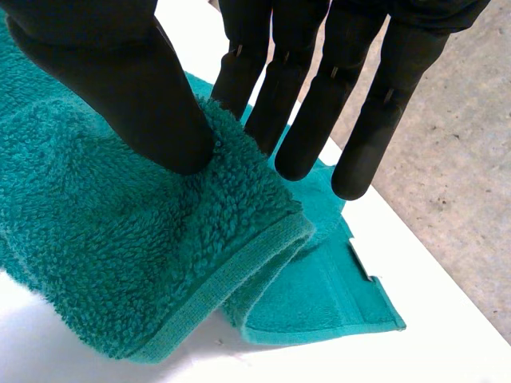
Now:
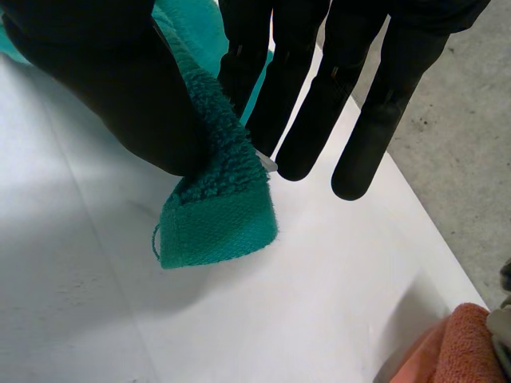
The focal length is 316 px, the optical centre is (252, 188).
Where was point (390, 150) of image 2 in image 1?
[413, 229]
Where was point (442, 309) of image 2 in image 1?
out of view
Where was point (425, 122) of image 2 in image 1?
[443, 202]
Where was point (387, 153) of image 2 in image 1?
[411, 233]
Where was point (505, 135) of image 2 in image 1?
out of view
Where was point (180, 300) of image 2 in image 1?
out of view
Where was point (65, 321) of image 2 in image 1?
out of view
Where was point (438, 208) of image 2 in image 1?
[473, 286]
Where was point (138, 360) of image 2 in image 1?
out of view
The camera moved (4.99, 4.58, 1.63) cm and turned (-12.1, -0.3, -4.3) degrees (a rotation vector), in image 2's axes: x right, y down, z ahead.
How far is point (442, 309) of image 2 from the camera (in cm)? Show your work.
Match in image 1: out of view, so can't triangulate
Depth ≈ 37.0 cm
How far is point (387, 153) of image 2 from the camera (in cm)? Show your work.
Match in image 1: (411, 233)
Lens distortion: small
Without the rotation = (411, 233) rotated by (12.1, 0.3, 4.3) degrees = (410, 178)
Shift in y = 178 - 153 = 25 px
Pixels from centre = 178 - 188 = -10 px
Depth = (focal length · move down - pixels from centre · move ahead) / shift = (316 · 4.58 - (-10) · 1.63) / 25 = (1447.28 - (-16.3)) / 25 = 1463.58 / 25 = 58.5 cm
